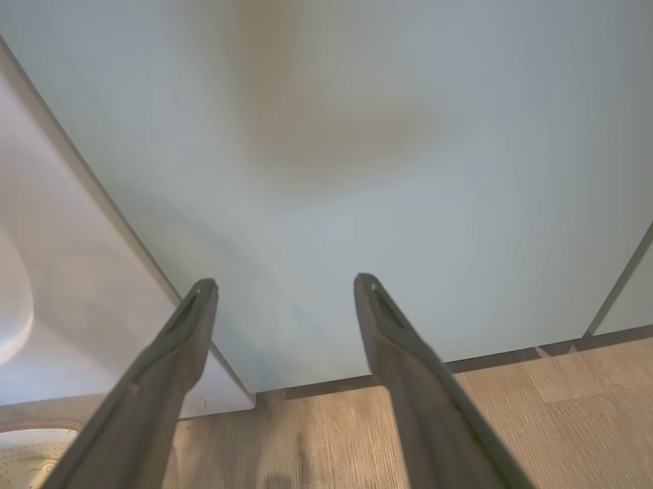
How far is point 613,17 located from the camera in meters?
0.19

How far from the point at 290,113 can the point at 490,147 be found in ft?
0.44

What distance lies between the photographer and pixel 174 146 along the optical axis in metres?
0.20

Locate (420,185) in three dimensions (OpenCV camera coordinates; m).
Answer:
(0.067, -0.041, 0.245)

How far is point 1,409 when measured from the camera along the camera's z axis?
40.3cm

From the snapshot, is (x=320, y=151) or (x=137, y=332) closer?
(x=320, y=151)

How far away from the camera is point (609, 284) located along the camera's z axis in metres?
0.36

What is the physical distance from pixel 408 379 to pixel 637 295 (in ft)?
1.46

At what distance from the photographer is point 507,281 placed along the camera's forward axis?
335mm

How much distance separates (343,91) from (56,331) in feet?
1.14

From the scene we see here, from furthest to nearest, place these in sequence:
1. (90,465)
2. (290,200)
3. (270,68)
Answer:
1. (290,200)
2. (270,68)
3. (90,465)

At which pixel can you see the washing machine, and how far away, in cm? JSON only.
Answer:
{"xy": [24, 225], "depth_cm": 21.5}

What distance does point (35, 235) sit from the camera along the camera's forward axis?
0.22m

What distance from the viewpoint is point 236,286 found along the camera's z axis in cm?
29.0

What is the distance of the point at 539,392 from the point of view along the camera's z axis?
47.8 centimetres

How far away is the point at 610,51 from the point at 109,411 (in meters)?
0.29

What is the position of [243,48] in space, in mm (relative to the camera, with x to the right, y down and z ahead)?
(-43, -102, 168)

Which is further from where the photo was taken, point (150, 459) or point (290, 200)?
point (290, 200)
